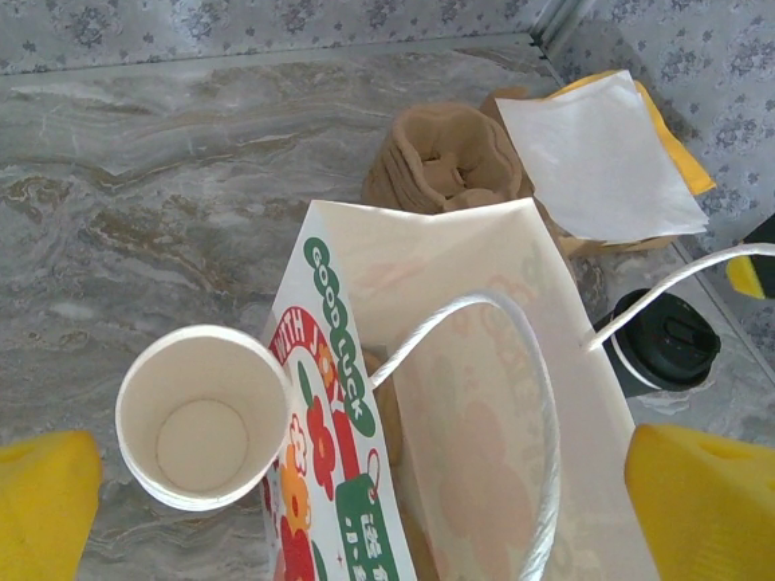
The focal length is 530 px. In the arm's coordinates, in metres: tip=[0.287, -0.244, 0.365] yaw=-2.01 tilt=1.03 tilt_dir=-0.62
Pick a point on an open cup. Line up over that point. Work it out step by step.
Open cup: pixel (201, 415)
Spot straight below the gripper: (225, 552)
Offset right in the image ~ -0.029 m
Offset up in the image ~ 0.081 m
Image right, in the arm's axes = (cos(yaw), sin(yaw)) = (cos(-2.01), sin(-2.01)) = (-0.425, -0.905)
Image up, in the arm's axes = (-sin(yaw), cos(yaw)) = (0.905, -0.425)
Move = offset right * image right + offset up * image up = -0.029 * (-0.425, -0.905) + 0.081 * (0.905, -0.425) = (0.086, -0.008) m
Goal = tip + move = (0.287, -0.244) + (0.086, -0.008) = (0.373, -0.252) m
Distance to move = sqrt(0.086**2 + (-0.008)**2) = 0.086 m
Already lined up (within 0.02 m)? 0.086 >= 0.02, so no
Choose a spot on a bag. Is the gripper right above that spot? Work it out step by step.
Bag: pixel (453, 447)
Spot straight below the gripper: (225, 552)
Offset right in the image ~ 0.129 m
Offset up in the image ~ 0.056 m
Image right, in the arm's axes = (cos(yaw), sin(yaw)) = (cos(-2.01), sin(-2.01)) = (-0.425, -0.905)
Image up, in the arm's axes = (-sin(yaw), cos(yaw)) = (0.905, -0.425)
Move = offset right * image right + offset up * image up = 0.129 * (-0.425, -0.905) + 0.056 * (0.905, -0.425) = (-0.004, -0.141) m
Goal = tip + move = (0.287, -0.244) + (-0.004, -0.141) = (0.283, -0.385) m
Distance to move = sqrt((-0.004)**2 + (-0.141)**2) = 0.141 m
Lined up (within 0.02 m)? 0.141 >= 0.02, so no
